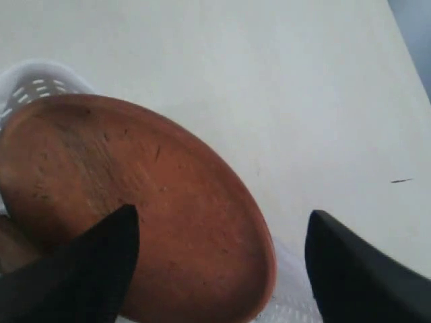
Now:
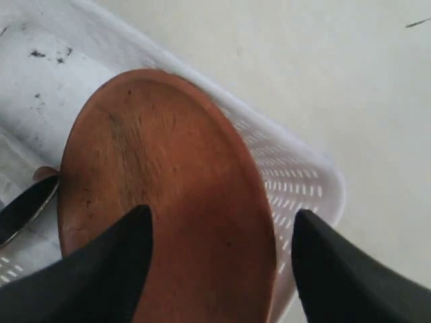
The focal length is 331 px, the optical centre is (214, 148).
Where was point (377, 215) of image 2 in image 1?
out of view
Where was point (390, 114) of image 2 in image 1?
hidden
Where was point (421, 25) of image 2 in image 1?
[402, 181]
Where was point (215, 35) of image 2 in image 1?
[242, 151]
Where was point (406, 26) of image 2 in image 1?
[392, 181]
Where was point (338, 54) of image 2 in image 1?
[337, 191]
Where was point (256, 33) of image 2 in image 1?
[275, 157]
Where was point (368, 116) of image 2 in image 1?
hidden
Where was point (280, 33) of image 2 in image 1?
[294, 162]
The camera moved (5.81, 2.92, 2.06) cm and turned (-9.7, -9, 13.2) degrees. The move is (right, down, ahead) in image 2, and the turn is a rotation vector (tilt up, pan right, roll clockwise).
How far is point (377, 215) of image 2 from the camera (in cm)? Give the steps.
Match in image 1: out of view, so can't triangulate
Depth by eye ≈ 24.0 cm
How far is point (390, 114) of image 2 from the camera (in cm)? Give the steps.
Match in image 1: hidden, so can't triangulate
Depth by eye ≈ 24.8 cm
